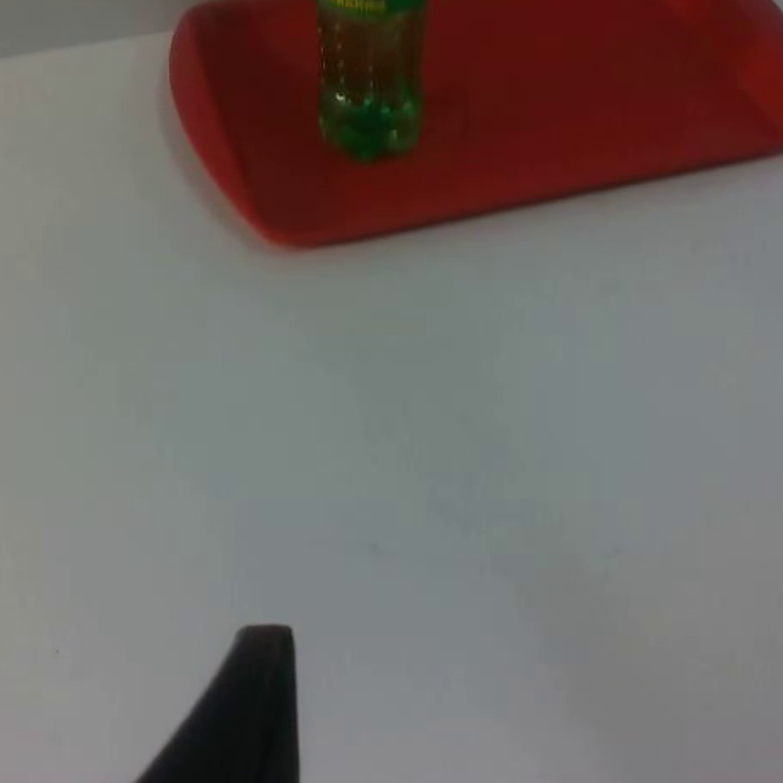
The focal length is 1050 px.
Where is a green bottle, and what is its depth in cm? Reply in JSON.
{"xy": [371, 23], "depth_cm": 55.5}
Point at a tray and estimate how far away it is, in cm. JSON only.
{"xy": [568, 86], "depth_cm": 66.7}
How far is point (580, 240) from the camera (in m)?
0.582
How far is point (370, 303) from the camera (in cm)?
55.5
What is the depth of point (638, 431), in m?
0.497
